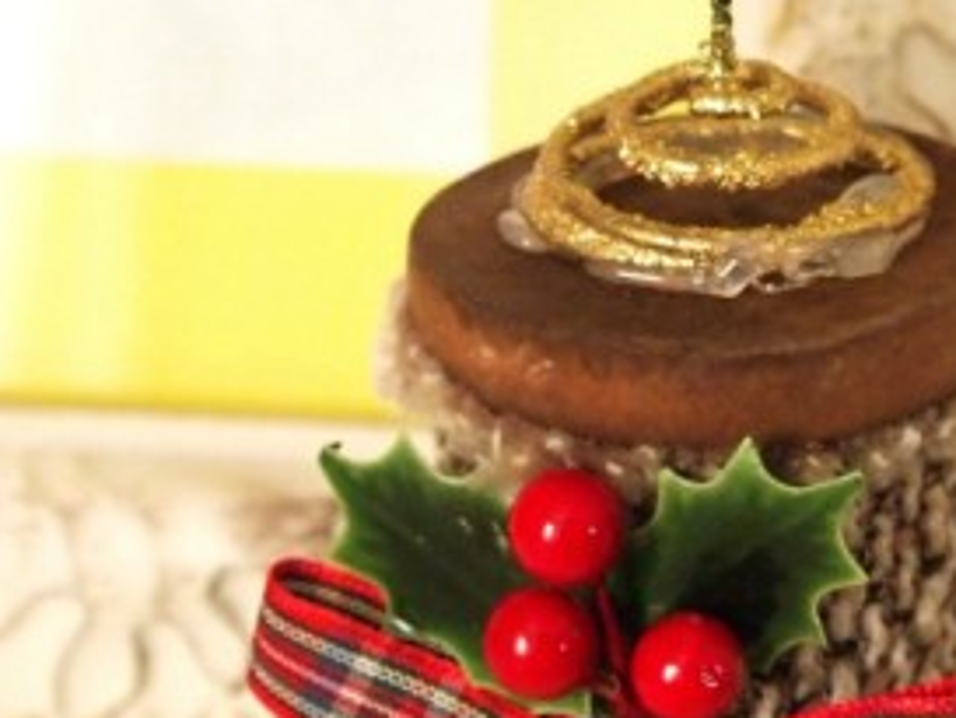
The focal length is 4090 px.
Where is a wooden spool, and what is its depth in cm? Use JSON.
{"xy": [712, 404], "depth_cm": 30.2}
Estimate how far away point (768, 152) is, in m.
0.324
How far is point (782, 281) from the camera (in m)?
0.311
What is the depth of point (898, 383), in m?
0.309
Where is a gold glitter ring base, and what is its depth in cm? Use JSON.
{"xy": [726, 166], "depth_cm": 32.2}
